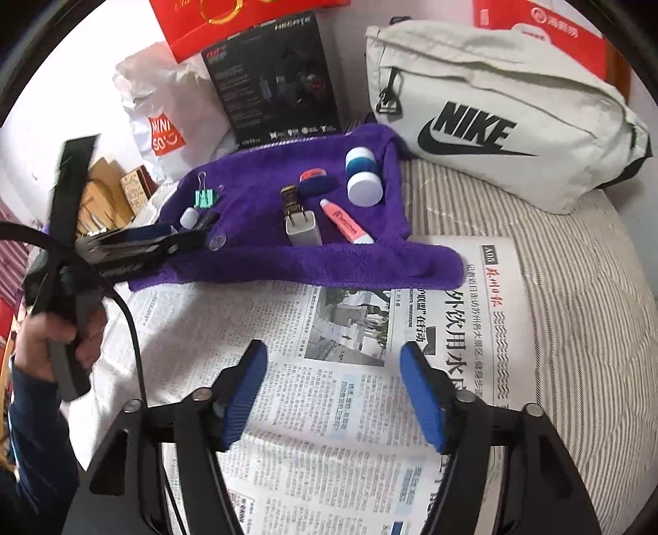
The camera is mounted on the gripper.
Input: depth of the newspaper at pixel (x=329, y=371)
1) 5 cm 2) 9 cm 3) 18 cm
Output: 3)
Input: point (x=364, y=495) further from lens than the purple towel at pixel (x=288, y=177)
1) No 2) Yes
Output: 1)
Input: What is the Euclidean distance between point (x=436, y=162) and the newspaper at pixel (x=329, y=371)?
1) 28 cm 2) 92 cm 3) 169 cm 4) 51 cm
Output: 1)
Input: I want the one farther from the camera, point (x=436, y=162) or point (x=254, y=258).
1) point (x=436, y=162) 2) point (x=254, y=258)
Output: 1)
Input: How far does the white Nike bag at pixel (x=506, y=111) sit from the purple towel at pixel (x=288, y=177)?
1) 104 cm 2) 29 cm 3) 55 cm 4) 198 cm
Output: 2)
Input: Looking at this photo, what's the depth of the white Nike bag at pixel (x=506, y=111)?
1) 29 cm 2) 17 cm
Output: 2)
Input: What's the depth to point (x=443, y=127)?
1) 23 cm 2) 13 cm
Output: 1)
